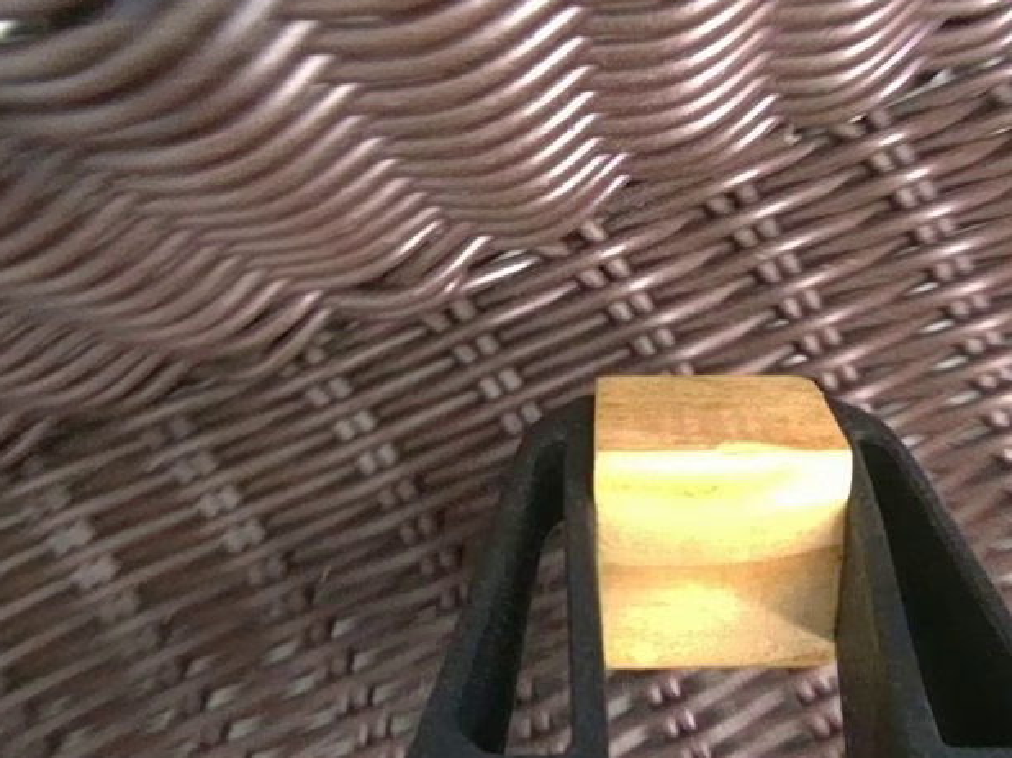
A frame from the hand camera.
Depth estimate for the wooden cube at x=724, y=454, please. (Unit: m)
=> around 0.103 meters
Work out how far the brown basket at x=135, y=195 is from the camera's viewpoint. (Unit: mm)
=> around 99 millimeters
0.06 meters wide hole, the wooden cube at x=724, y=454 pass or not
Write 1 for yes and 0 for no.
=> 1
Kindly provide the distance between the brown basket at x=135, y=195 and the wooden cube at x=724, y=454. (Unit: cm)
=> around 6.1 centimeters
